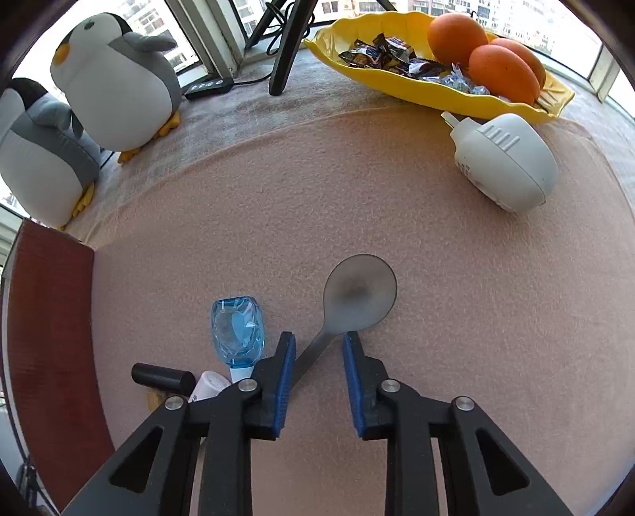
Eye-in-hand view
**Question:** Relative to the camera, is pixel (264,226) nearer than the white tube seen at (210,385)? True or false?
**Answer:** false

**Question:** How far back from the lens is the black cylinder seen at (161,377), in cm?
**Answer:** 12

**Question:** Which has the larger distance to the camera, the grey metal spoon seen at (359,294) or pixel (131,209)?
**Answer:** pixel (131,209)

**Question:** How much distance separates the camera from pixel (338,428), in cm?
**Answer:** 12

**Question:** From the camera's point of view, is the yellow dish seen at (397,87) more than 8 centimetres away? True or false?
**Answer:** true

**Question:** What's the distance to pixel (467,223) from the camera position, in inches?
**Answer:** 5

